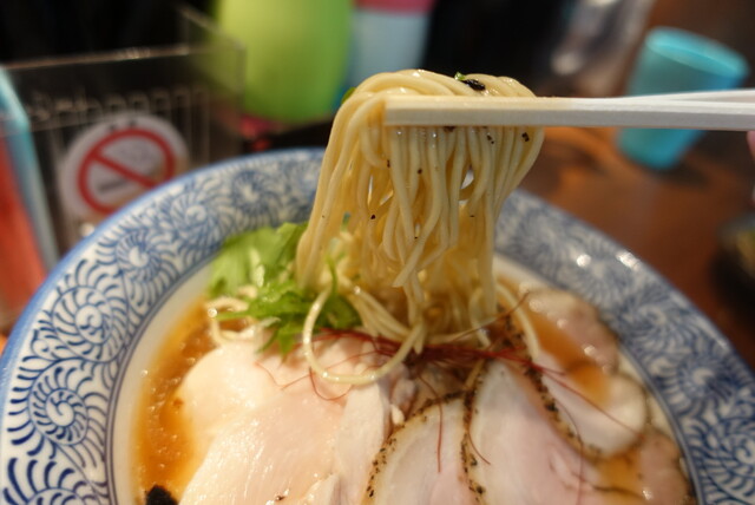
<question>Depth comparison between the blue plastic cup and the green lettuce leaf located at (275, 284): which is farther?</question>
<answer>The blue plastic cup</answer>
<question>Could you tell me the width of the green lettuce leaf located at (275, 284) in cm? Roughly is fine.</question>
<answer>Around 5 cm</answer>
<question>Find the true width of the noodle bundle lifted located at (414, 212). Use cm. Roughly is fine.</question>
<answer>Around 6 cm</answer>
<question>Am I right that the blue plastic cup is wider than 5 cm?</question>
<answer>Yes</answer>
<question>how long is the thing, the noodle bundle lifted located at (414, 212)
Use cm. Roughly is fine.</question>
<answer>Around 11 cm</answer>
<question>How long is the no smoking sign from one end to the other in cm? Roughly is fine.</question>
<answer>Around 6 cm</answer>
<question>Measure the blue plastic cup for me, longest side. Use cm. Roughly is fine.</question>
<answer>Around 10 cm</answer>
